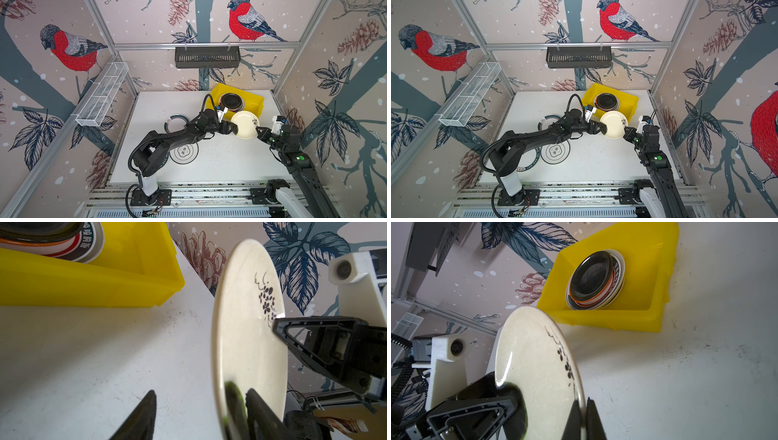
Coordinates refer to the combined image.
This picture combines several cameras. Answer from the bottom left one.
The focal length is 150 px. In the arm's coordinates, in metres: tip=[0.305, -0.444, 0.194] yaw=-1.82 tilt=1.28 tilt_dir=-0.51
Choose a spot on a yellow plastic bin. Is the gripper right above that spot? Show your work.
Yellow plastic bin: at (128, 240)
Going straight down, the gripper lands at: (110, 424)
Error right in the picture ≈ -0.089 m (measured parallel to the ground, though from here the point appears right of the landing spot)
Error up in the picture ≈ 0.333 m
Picture right, in the arm's axes = (cos(yaw), sin(yaw)) = (cos(-1.82), sin(-1.82)) = (-0.247, -0.969)
Picture up, in the arm's axes = (-sin(yaw), cos(yaw)) = (0.969, -0.247)
Move = error right × picture right + error up × picture up = -0.089 × (-0.247, -0.969) + 0.333 × (0.969, -0.247) = (0.345, 0.004) m
Goal = tip + move = (0.305, -0.444) + (0.345, 0.004) = (0.650, -0.440) m
Distance to move = √(0.345² + 0.004²) = 0.345 m
Lined up (within 0.02 m)? 0.345 ≥ 0.02, so no
